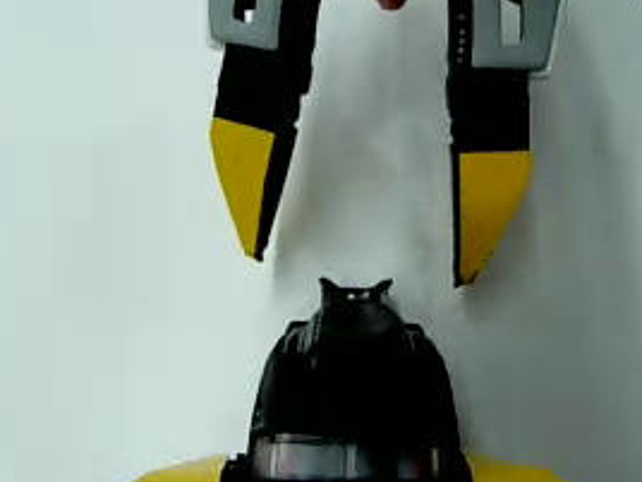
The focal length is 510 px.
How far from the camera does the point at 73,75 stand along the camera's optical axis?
242mm

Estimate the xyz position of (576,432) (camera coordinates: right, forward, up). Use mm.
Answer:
(93, 164, -73)

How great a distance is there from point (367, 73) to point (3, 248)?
0.626ft

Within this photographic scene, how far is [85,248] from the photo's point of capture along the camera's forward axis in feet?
0.665

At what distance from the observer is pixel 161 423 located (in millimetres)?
175

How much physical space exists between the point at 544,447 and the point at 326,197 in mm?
129

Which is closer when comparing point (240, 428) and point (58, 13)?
point (240, 428)

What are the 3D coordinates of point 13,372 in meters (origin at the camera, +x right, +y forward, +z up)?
(-0.132, 0.183, -0.057)

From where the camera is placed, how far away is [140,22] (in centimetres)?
25.3

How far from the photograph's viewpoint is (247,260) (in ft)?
0.647

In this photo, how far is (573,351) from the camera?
17.6 cm

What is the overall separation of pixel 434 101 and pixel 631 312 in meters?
0.127

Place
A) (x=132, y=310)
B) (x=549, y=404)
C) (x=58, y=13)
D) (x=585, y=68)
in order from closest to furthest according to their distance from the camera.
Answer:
(x=549, y=404) < (x=132, y=310) < (x=585, y=68) < (x=58, y=13)

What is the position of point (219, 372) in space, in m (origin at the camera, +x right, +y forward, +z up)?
(-0.038, 0.181, -0.048)

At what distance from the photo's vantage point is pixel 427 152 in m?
0.211

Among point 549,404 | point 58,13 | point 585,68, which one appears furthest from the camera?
point 58,13

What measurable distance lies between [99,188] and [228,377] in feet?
0.339

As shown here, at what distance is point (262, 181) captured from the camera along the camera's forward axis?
6.15 inches

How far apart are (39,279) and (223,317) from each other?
0.088 meters

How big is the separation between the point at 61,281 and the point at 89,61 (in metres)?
0.124

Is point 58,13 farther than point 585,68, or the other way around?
point 58,13

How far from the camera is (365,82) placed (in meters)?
0.227
